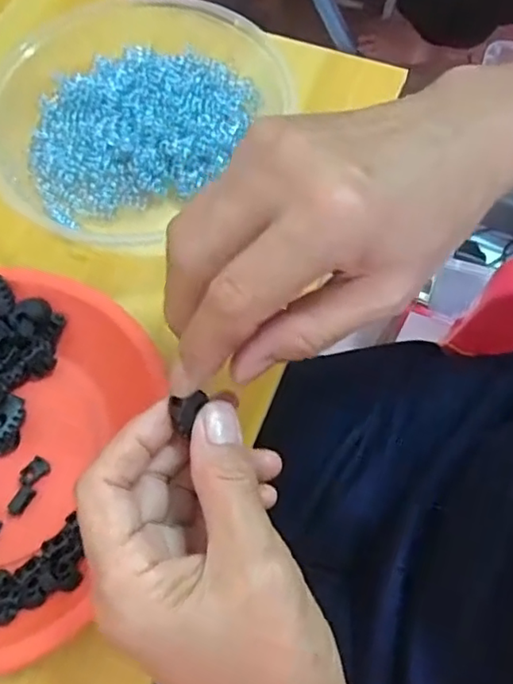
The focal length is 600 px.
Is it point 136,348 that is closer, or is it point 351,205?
point 351,205

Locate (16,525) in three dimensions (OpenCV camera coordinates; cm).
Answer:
(-12.1, 9.2, 29.5)

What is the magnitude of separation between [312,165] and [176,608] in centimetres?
14.6

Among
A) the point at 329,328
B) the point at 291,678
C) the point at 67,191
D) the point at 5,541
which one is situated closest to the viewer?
the point at 291,678

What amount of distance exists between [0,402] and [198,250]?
0.155 metres

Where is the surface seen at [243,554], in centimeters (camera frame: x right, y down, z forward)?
(-0.4, 7.0, 19.6)

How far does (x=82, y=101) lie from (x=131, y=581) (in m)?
0.314

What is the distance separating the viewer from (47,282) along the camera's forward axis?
1.059 feet

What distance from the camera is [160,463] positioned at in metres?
0.233

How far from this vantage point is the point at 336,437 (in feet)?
1.381

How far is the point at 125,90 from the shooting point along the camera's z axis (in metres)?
0.382

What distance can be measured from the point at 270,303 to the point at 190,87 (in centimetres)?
24.3

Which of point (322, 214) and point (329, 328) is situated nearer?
point (322, 214)

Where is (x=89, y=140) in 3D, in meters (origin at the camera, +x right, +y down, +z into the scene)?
(-0.106, -0.129, 0.375)

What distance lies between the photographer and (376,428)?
413mm

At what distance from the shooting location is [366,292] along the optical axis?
21.1 cm

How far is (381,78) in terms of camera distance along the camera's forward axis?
0.429 m

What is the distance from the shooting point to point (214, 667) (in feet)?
0.605

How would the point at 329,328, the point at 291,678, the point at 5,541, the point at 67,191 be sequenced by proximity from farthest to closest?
the point at 67,191 → the point at 5,541 → the point at 329,328 → the point at 291,678

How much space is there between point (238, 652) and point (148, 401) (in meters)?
0.141

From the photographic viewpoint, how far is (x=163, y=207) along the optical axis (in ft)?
1.204

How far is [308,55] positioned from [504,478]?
1.032ft

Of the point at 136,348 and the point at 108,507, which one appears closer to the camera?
the point at 108,507
